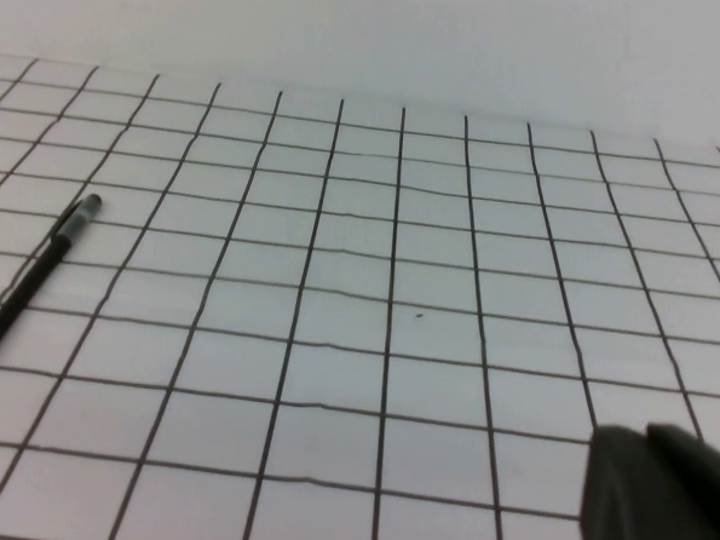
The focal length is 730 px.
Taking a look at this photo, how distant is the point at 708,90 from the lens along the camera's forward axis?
60.1 centimetres

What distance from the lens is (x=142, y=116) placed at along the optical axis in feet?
1.73

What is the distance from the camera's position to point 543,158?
0.57 metres

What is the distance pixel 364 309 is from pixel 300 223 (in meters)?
0.08

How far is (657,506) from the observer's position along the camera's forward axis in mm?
90

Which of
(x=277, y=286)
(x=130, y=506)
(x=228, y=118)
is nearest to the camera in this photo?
(x=130, y=506)

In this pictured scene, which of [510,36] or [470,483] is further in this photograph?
[510,36]

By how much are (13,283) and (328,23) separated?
1.052 ft

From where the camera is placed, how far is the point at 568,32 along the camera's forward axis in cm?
57.5

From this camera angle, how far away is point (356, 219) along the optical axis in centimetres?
46.9

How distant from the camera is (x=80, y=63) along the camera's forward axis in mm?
583

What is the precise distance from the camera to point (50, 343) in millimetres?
348

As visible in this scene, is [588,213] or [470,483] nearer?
[470,483]

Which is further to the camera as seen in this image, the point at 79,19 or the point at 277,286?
the point at 79,19

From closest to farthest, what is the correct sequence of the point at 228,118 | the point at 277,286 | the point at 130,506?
the point at 130,506 < the point at 277,286 < the point at 228,118

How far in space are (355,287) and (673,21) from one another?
0.34m

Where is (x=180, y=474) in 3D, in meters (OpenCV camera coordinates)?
(-0.075, 0.085, 0.305)

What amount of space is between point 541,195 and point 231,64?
0.27 meters

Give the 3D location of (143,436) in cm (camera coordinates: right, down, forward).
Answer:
(-9.3, 7.2, 31.6)

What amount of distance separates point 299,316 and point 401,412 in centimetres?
7.9

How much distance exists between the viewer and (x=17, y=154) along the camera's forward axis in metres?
0.47

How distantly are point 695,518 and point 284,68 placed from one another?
1.832 ft

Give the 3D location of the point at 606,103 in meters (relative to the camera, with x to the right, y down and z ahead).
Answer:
(0.202, -0.136, 0.611)
